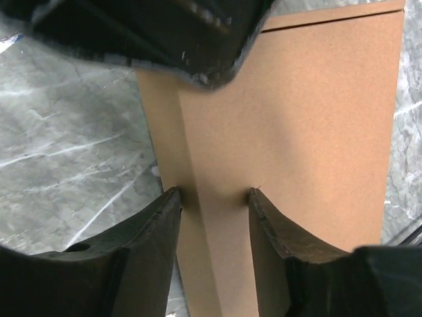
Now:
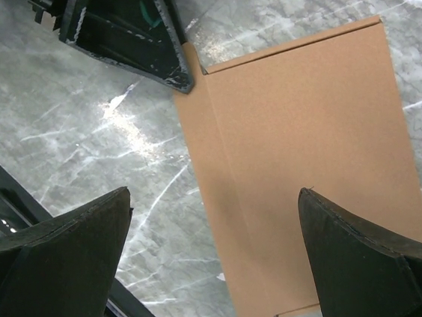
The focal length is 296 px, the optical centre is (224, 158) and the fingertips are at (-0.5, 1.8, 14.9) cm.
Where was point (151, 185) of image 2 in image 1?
[66, 214]
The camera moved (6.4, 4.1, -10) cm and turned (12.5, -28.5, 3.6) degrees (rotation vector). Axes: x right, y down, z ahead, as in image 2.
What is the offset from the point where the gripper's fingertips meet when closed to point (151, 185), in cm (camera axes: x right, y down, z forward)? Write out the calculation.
Match in image 1: (66, 214)
Lens distortion: small
Without the rotation = (66, 214) rotated by (-12.5, 28.5, -3.6) degrees = (228, 280)
Parallax in y = 280 - 185 = 95 px
Pixels from centre = 280 - 158 = 122 px
Depth = (focal length * move down - pixels from centre * move ahead) / parallax = (296 * 4.1 - 122 * (-10)) / 95 = (1213.6 - (-1220)) / 95 = 2433.6 / 95 = 25.6 cm
Right of the camera = (x - centre x) * depth / focal length = (151 - 224) * 25.6 / 296 = -6.3 cm
Down from the camera = (y - centre y) * depth / focal length = (185 - 158) * 25.6 / 296 = 2.3 cm
Offset = (right, down, depth) - fingertips = (-6.3, 2.3, 25.6) - (-0.5, 1.8, 14.9) = (-5.8, 0.5, 10.7) cm
If I closed now, would that point be between the fingertips? no
